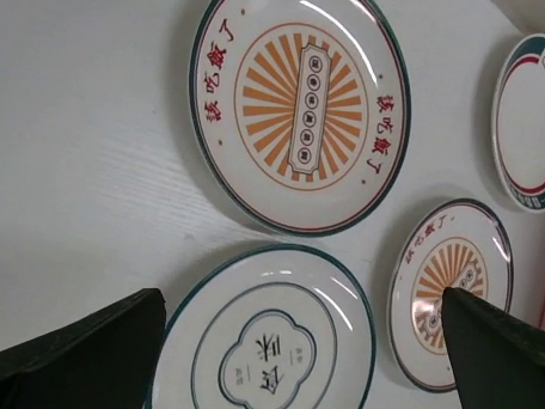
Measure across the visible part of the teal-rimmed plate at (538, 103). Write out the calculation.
Physical size ~ 17.7 cm
Edge pixels: (537, 34), (537, 211)
Size in the image = 211 - 34 = 177 px
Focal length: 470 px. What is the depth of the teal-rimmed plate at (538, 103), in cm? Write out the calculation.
Depth = focal length * physical size / size in the image = 470 * 17.7 / 177 = 47.0 cm
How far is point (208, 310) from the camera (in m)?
0.29
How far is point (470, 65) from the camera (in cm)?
42.7
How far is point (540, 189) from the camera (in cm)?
50.9
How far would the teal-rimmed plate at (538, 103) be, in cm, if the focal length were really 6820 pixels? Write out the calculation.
Depth = focal length * physical size / size in the image = 6820 * 17.7 / 177 = 682.0 cm
